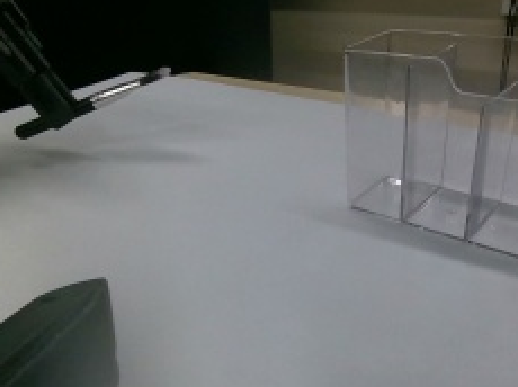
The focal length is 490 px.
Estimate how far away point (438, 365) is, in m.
0.211
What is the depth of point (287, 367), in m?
0.216
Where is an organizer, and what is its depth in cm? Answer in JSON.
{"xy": [471, 109], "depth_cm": 24.1}
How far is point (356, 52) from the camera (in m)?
0.265
